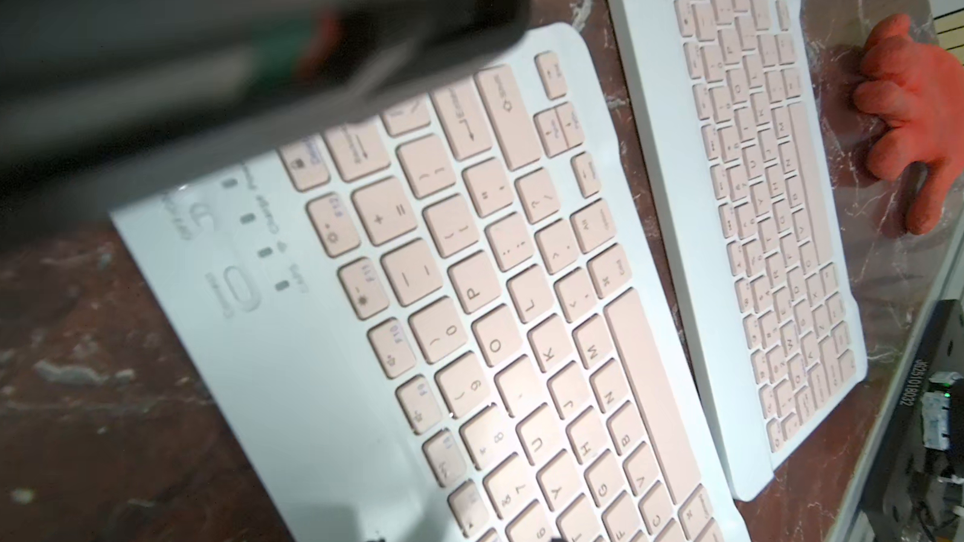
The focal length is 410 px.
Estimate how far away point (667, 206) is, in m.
0.17
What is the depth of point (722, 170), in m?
0.18
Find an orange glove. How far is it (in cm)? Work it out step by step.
Location: (921, 92)
Edge pixels: (899, 13), (940, 216)
Apparent span = sqrt((940 - 899)**2 + (216 - 13)**2) = 207 px
Real span ~ 13.4 cm
Depth = focal length * real span / apparent span = 410 * 13.4 / 207 = 26.5 cm
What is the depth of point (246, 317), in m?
0.09
